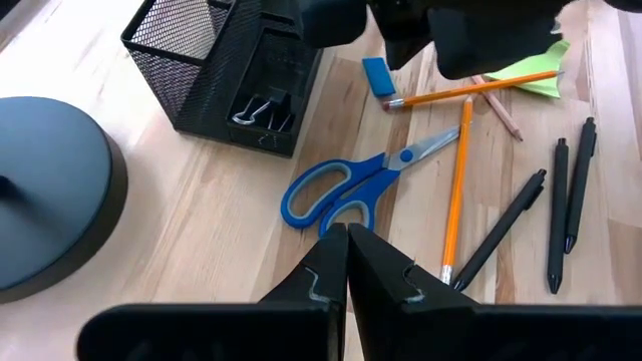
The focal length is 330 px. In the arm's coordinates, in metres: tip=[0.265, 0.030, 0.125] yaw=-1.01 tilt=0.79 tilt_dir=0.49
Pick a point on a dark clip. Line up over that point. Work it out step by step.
Dark clip: at (255, 108)
Spot straight below the gripper: (324, 291)
Gap right in the picture ≈ -0.060 m
Gap up in the picture ≈ 0.142 m
Picture right, in the arm's axes = (cos(yaw), sin(yaw)) = (cos(-1.01), sin(-1.01)) = (0.532, -0.847)
Picture up, in the arm's axes = (-sin(yaw), cos(yaw)) = (0.847, 0.532)
Move = gap right · picture right + gap up · picture up = -0.060 · (0.532, -0.847) + 0.142 · (0.847, 0.532) = (0.088, 0.126) m
Goal = tip + move = (0.265, 0.030) + (0.088, 0.126) = (0.353, 0.156) m
Distance to move = √(0.088² + 0.126²) = 0.154 m
Lined up already (within 0.02 m)? 0.154 ≥ 0.02, so no
